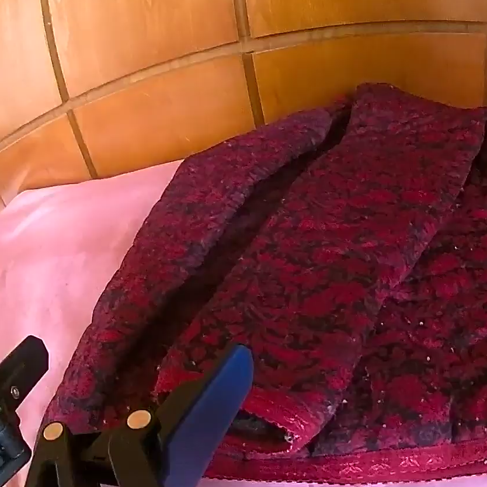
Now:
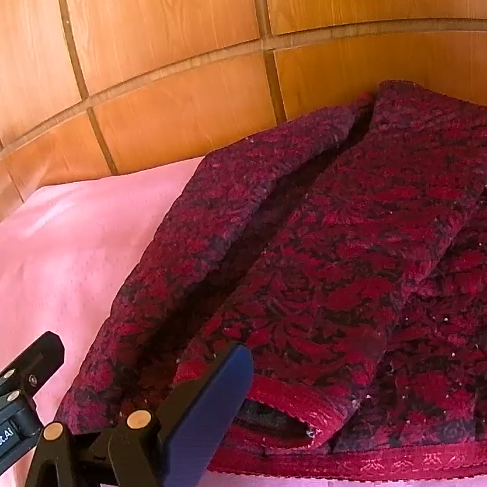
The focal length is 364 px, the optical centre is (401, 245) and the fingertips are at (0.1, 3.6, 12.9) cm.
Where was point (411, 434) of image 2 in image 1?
[387, 437]
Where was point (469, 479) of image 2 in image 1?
[447, 480]
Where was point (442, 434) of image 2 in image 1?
[418, 437]
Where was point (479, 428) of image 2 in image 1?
[454, 431]
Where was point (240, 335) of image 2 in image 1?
[217, 342]
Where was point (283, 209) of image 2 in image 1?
[260, 214]
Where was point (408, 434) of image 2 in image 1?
[385, 438]
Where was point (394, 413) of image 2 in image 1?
[370, 417]
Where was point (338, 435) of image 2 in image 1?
[316, 439]
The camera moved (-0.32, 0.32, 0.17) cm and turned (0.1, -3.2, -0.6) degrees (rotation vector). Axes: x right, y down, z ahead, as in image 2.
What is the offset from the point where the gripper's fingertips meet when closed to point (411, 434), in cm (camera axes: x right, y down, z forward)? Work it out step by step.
Same point in image 1: (387, 437)
Lens distortion: too large to triangulate
Depth by eye ≈ 13.5 cm
Right of the camera ≈ 0.4 cm
Down from the camera ≈ 7.8 cm
From the fingertips = (right, down, depth) − fingertips = (0.4, 7.8, 13.5) − (0.1, 3.6, 12.9) = (0.3, 4.2, 0.6) cm
Is that point where the fingertips would close? no
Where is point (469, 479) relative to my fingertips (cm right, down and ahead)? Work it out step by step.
Same point in image 1: (447, 480)
Lens distortion: too large to triangulate
Depth by eye ≈ 15.0 cm
Right of the camera ≈ 3.3 cm
Down from the camera ≈ 11.5 cm
From the fingertips = (right, down, depth) − fingertips = (3.3, 11.5, 15.0) − (0.1, 3.6, 12.9) = (3.2, 7.9, 2.1) cm
Is that point where the fingertips would close? no
